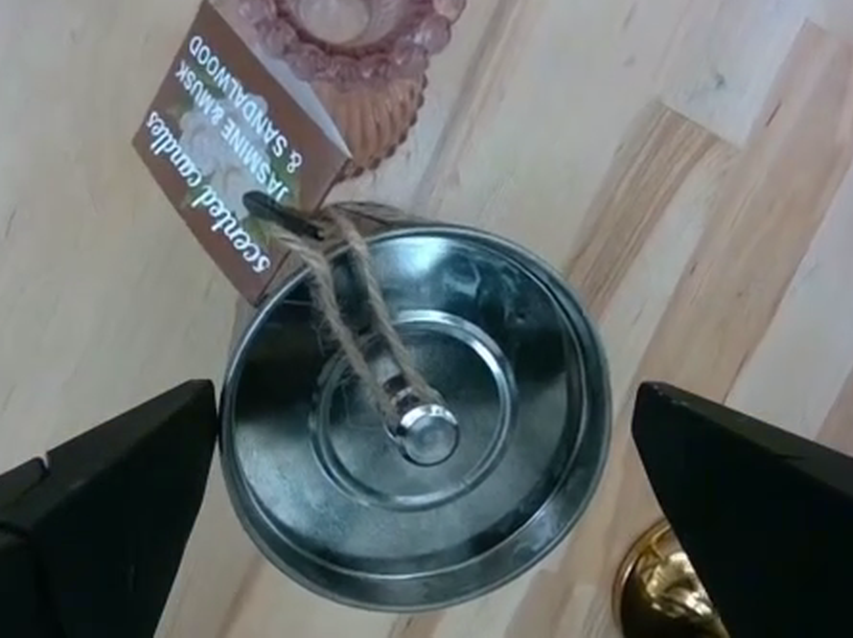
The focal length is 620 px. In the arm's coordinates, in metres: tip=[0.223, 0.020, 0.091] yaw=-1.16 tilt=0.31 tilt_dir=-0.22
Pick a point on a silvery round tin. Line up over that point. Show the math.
Silvery round tin: at (416, 418)
Spot straight below the gripper: (430, 407)
Gap right in the picture ≈ -0.006 m
Gap up in the picture ≈ 0.001 m
Picture right, in the arm's axes = (cos(yaw), sin(yaw)) = (cos(-1.16), sin(-1.16)) = (0.399, -0.917)
Picture up, in the arm's axes = (-sin(yaw), cos(yaw)) = (0.917, 0.399)
Move = gap right × picture right + gap up × picture up = -0.006 × (0.399, -0.917) + 0.001 × (0.917, 0.399) = (-0.001, 0.006) m
Target = tip + move = (0.223, 0.020) + (-0.001, 0.006) = (0.222, 0.026) m
Distance to move = √((-0.001)² + 0.006²) = 0.006 m
Lined up to begin with (within 0.02 m)? 0.006 < 0.02, so yes
